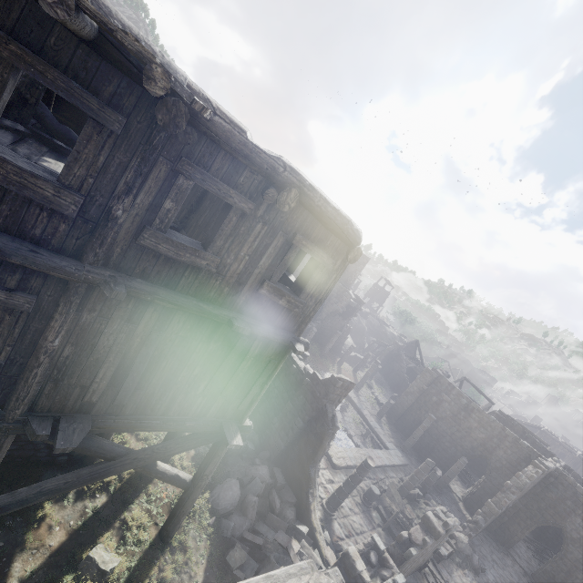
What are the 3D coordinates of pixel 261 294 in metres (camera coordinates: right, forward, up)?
(-0.61, 6.05, -0.07)

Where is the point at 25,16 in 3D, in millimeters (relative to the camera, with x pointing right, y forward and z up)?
(-2733, 2990, 2817)

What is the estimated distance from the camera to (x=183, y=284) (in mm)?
5113

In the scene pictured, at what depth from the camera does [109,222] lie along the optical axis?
4.11 metres

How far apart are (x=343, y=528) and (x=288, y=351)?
11708mm

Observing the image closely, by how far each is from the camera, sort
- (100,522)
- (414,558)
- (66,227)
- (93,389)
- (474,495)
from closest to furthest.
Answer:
1. (66,227)
2. (93,389)
3. (100,522)
4. (414,558)
5. (474,495)

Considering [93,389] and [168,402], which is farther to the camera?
[168,402]

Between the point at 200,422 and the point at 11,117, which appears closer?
the point at 200,422

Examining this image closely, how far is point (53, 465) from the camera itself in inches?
312

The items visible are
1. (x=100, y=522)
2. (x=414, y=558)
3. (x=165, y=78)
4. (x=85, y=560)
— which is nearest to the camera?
(x=165, y=78)

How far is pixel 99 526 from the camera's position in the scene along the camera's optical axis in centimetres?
753

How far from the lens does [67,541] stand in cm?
691

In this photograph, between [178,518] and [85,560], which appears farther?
[178,518]

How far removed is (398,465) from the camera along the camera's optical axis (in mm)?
21812

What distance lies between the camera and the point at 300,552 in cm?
999

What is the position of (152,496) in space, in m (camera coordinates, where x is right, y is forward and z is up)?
(-4.27, 8.96, -6.29)

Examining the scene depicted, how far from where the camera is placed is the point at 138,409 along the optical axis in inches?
230

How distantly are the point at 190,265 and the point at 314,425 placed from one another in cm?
1016

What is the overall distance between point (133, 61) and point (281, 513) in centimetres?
1356

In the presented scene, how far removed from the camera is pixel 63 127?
33.0 feet

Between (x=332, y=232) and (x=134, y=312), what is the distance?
13.3 feet

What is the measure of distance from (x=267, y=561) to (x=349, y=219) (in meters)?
10.6

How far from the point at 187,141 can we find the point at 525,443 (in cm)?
2967
